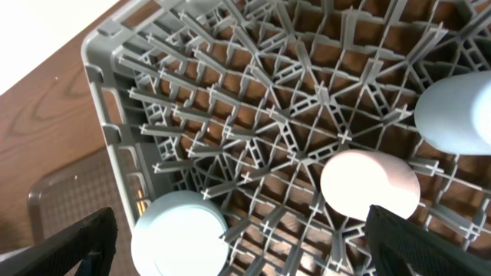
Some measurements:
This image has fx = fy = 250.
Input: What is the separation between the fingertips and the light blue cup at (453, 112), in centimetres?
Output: 21 cm.
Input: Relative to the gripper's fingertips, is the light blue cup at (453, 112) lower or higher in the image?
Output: Higher.
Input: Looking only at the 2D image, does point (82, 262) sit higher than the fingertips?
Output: No.
